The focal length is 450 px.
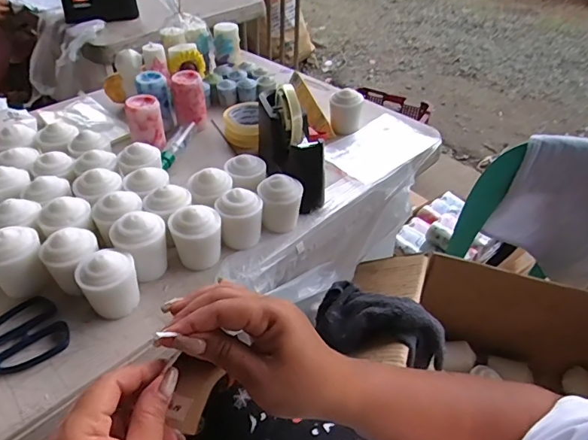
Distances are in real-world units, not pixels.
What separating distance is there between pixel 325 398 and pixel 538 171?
0.617m

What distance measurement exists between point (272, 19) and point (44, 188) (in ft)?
7.451

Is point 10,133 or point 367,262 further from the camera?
point 367,262

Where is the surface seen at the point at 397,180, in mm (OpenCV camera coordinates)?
(166, -64, 716)

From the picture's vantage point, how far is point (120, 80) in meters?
0.821

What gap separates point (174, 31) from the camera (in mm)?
865

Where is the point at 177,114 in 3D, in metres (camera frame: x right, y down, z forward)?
(-0.204, -0.184, 0.778)

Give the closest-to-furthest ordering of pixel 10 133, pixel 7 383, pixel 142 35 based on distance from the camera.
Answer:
pixel 7 383 < pixel 10 133 < pixel 142 35

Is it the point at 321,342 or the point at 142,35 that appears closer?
the point at 321,342

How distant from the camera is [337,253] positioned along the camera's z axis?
69.6 cm

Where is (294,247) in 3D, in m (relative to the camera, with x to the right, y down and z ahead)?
(0.000, 0.035, 0.581)

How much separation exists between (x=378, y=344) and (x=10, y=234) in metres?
0.466

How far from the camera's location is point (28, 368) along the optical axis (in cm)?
42.9

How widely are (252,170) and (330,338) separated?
0.875 feet

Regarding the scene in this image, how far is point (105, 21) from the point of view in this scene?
3.923 ft

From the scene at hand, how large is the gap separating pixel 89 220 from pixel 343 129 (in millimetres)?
440

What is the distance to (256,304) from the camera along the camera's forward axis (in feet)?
0.941

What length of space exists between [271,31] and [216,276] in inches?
92.29

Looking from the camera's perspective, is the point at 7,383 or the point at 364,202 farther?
the point at 364,202

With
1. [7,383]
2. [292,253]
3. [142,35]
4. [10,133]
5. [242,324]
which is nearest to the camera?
[242,324]

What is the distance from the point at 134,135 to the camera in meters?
0.697

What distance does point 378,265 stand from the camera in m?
0.766

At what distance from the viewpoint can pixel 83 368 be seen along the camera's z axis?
429 mm
